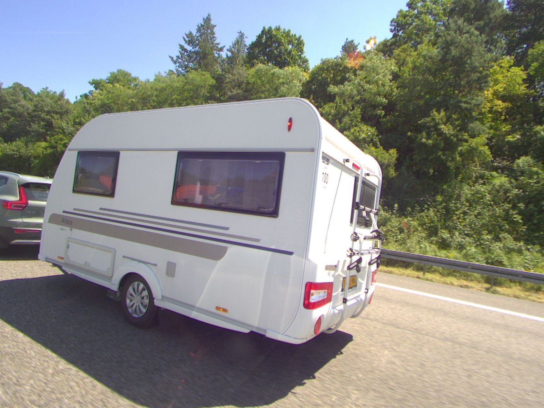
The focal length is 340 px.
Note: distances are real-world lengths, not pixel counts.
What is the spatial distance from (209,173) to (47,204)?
404 cm

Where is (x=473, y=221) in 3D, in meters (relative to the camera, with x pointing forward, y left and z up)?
(14.91, -8.91, -0.75)

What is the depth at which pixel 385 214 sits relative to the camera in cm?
254

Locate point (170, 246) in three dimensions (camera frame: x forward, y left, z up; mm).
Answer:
(3596, 1090, -439)

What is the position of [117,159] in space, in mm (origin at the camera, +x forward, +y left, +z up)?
(4224, 1943, 541)

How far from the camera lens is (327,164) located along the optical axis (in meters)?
2.86

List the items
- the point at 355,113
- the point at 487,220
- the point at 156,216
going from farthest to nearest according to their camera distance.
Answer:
the point at 487,220 > the point at 156,216 > the point at 355,113

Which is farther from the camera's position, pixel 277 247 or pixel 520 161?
pixel 520 161

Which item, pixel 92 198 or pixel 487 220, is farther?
pixel 487 220

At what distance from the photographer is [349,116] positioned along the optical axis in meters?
2.74

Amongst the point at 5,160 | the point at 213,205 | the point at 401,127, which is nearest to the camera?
the point at 401,127

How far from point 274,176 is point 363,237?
1021mm

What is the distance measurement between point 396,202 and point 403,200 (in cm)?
5

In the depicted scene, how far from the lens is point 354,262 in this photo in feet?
8.48

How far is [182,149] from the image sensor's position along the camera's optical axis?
12.0 ft

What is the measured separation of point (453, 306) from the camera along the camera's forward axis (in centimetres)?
745

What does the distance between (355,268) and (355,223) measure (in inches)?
14.6

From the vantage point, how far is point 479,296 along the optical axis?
364 inches

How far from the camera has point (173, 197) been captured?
3654mm

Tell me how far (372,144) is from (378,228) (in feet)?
2.05

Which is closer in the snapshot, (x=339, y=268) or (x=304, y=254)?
(x=339, y=268)

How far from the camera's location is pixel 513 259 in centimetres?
1277

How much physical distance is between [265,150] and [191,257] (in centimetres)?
132
